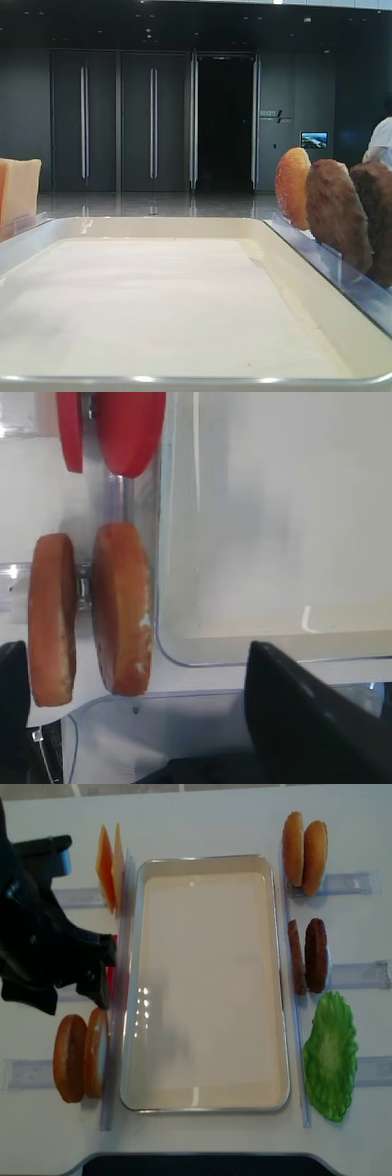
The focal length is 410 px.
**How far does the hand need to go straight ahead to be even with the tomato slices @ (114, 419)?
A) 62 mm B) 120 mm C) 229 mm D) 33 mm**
B)

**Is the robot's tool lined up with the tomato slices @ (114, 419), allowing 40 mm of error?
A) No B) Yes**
A)

